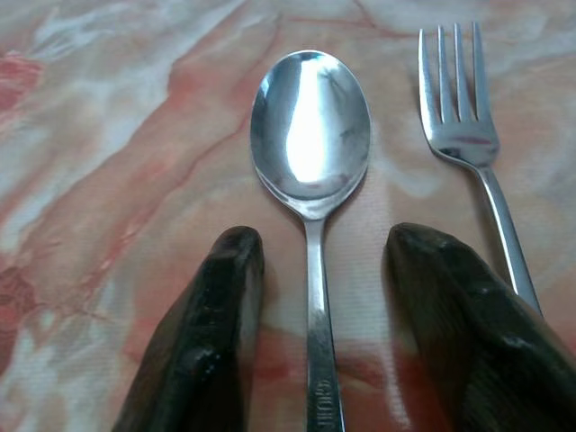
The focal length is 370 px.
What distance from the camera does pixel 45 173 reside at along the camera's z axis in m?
0.137

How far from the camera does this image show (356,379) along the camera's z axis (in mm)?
88

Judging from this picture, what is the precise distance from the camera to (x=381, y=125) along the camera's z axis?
12.5 cm

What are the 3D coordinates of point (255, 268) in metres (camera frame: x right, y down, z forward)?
(-0.008, 0.015, 0.096)

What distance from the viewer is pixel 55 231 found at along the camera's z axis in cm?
12.3

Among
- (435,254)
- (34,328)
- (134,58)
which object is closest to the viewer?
(435,254)

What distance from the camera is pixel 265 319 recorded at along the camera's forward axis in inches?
3.86

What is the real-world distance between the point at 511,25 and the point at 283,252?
130mm

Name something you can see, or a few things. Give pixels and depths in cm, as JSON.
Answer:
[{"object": "fork", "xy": [465, 138], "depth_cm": 11.7}, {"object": "silver spoon", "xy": [310, 126], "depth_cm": 12.3}]

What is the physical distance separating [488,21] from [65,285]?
185mm

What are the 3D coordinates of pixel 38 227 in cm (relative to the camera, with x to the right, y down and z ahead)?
(-8.6, 0.6, 12.5)

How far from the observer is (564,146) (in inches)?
4.44

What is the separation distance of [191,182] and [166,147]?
0.068 ft

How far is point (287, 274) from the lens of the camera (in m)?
0.103

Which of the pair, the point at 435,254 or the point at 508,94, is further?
the point at 508,94

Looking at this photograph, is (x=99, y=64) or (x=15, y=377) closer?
(x=15, y=377)

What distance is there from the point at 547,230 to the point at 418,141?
0.045 meters

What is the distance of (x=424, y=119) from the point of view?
12.4cm
